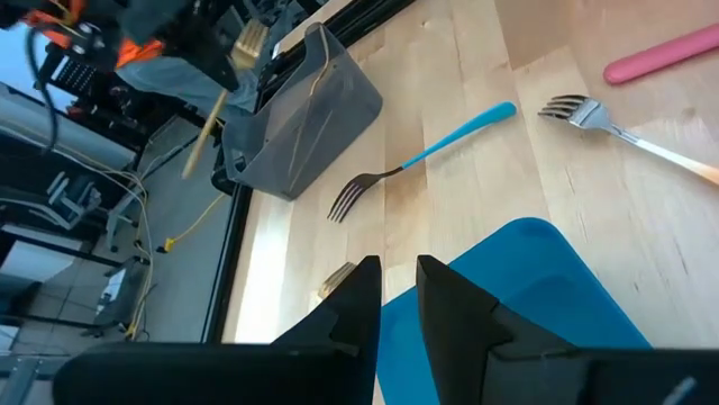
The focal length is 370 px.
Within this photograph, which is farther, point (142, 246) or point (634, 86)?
point (142, 246)

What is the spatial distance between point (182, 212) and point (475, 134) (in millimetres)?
3207

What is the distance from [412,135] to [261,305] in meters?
0.25

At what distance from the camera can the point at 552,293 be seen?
0.753 feet

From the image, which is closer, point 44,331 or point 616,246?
point 616,246

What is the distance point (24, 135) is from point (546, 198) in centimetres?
507.5

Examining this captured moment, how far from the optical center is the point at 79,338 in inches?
116.20

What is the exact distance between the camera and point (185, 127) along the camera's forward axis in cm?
391.6

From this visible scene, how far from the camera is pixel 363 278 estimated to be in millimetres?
86

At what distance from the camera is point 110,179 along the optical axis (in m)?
3.92

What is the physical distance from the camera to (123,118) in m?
2.32

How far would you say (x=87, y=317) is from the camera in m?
3.14

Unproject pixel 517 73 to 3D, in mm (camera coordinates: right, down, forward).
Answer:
(136, -117, 319)

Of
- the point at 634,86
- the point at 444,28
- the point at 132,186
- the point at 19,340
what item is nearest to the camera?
the point at 634,86

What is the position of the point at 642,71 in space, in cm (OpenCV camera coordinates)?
(19.2, -9.3, 24.7)

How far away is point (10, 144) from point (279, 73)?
448.0 centimetres

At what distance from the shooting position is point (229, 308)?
0.45 metres

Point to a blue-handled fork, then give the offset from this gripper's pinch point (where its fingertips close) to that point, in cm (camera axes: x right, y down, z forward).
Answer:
(462, 131), offset (7.7, -8.5, 20.7)
